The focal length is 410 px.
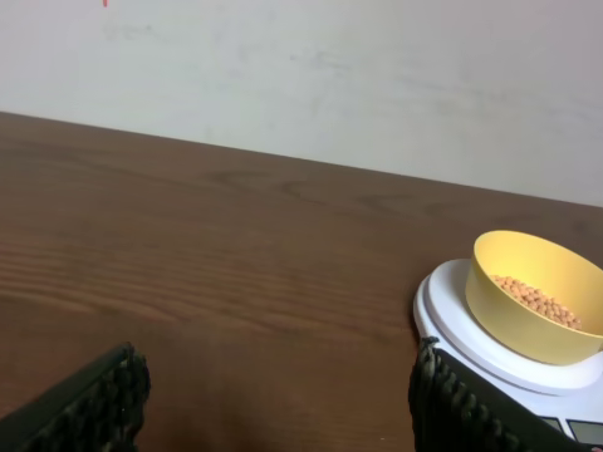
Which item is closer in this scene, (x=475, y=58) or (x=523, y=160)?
(x=475, y=58)

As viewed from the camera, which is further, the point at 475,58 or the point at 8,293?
the point at 475,58

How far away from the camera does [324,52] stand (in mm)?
543

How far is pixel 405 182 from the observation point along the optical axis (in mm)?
627

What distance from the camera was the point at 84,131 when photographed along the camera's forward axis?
55.1 cm

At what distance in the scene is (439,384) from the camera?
85 mm

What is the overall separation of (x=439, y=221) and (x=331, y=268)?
8.19 inches

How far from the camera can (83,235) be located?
36.7 cm

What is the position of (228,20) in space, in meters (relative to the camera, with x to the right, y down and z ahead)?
(-0.094, -0.261, 0.513)

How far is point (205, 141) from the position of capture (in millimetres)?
595

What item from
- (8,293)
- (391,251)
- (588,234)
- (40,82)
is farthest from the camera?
(588,234)

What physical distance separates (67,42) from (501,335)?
58.8cm

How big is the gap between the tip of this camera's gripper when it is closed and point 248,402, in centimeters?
19.0

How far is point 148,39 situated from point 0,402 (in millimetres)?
450

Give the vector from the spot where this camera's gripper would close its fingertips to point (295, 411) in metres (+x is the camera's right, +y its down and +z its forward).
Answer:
(0.001, 0.088, 0.172)

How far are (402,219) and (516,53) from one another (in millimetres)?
281

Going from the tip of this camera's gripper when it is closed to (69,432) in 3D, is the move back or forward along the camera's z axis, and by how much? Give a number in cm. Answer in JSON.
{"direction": "back", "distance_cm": 2.8}

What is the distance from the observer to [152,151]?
54.2 cm

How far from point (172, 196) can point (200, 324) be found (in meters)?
0.20

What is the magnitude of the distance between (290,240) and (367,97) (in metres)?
0.27

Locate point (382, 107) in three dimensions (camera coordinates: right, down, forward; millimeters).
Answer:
(115, -170, 588)

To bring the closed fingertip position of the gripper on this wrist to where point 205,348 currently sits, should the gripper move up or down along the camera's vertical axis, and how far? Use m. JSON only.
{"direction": "down", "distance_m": 0.055}

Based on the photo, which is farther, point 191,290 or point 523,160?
point 523,160

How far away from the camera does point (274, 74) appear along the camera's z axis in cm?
55.3

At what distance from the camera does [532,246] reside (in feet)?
1.19

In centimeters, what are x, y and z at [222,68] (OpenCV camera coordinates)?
(-10.6, -21.2, 54.3)

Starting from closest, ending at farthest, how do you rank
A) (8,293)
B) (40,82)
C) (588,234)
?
1. (8,293)
2. (40,82)
3. (588,234)
